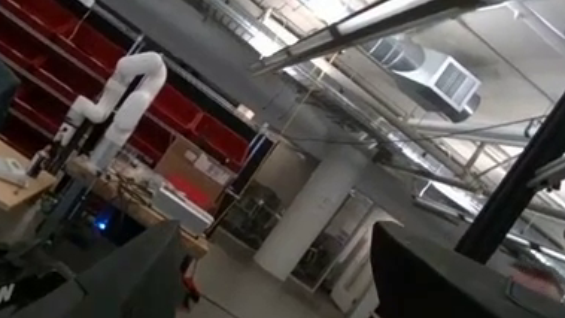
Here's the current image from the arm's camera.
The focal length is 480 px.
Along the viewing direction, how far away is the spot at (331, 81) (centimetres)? 465.6 cm
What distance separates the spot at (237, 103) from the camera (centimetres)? 492.4 cm
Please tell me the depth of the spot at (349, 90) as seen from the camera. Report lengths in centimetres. 468.7 cm
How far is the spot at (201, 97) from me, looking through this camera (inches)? 187.1 in
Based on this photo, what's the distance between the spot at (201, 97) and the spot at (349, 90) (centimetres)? 143.7 cm
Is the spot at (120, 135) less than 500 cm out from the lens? yes
